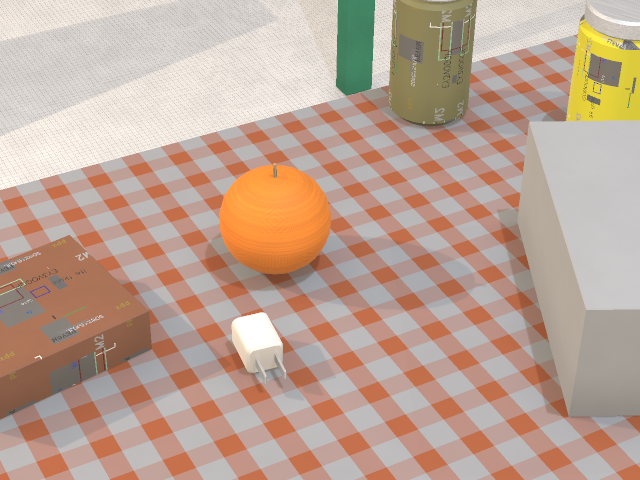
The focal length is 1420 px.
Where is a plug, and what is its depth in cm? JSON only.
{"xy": [258, 344], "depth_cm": 88.6}
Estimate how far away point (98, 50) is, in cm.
261.9
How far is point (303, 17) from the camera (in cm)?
273.3
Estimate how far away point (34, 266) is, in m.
0.929
